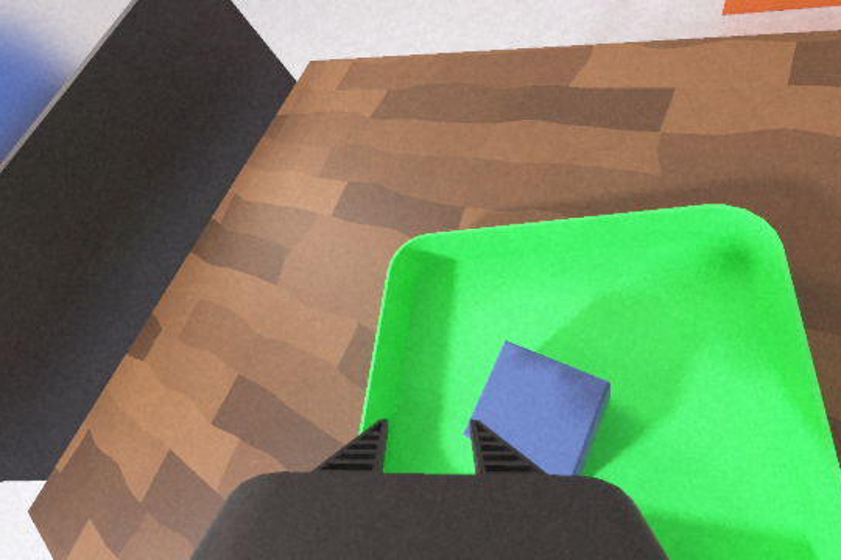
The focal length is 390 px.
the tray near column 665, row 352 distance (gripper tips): 149 mm
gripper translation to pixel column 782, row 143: right: 221 mm; up: 120 mm; forward: 121 mm
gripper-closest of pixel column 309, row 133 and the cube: the cube
